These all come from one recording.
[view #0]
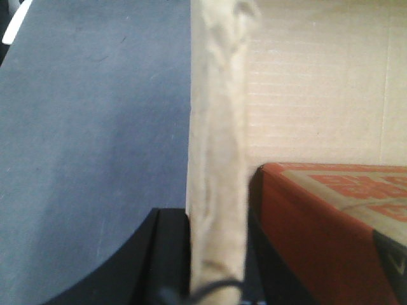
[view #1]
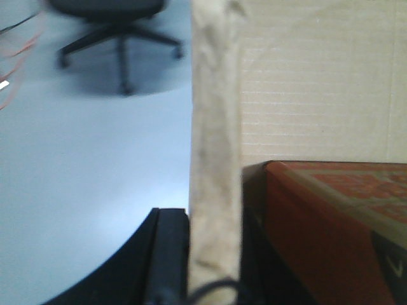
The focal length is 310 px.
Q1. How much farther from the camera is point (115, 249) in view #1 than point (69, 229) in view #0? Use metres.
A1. 0.582 m

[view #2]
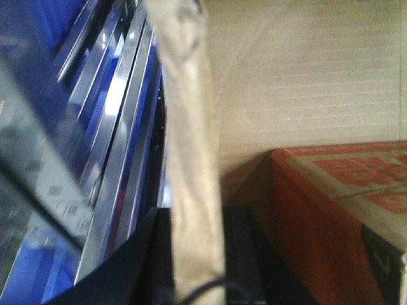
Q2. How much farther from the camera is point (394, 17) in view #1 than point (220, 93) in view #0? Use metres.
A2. 0.179 m

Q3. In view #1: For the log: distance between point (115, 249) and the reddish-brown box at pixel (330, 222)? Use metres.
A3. Approx. 0.998 m

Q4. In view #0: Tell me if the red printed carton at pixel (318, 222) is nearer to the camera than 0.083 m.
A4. No

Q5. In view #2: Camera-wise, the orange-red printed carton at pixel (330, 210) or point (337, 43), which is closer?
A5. The orange-red printed carton at pixel (330, 210)

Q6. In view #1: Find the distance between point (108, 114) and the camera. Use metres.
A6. Approx. 1.207 m

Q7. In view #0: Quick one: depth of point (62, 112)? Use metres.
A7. Approx. 0.558 m

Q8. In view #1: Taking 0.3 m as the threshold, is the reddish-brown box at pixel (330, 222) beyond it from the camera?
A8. No

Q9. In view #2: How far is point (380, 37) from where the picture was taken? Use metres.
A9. Approx. 0.239 m

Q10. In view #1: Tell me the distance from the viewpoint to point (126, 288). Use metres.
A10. Approx. 0.065 m

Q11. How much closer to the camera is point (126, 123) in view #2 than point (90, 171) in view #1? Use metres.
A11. 0.705 m

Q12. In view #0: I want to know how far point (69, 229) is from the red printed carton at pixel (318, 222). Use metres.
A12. Approx. 0.392 m

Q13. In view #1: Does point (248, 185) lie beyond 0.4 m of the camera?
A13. No

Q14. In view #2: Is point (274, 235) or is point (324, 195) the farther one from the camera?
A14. Point (274, 235)

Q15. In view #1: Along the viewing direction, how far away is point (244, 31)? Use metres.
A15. Approx. 0.256 m

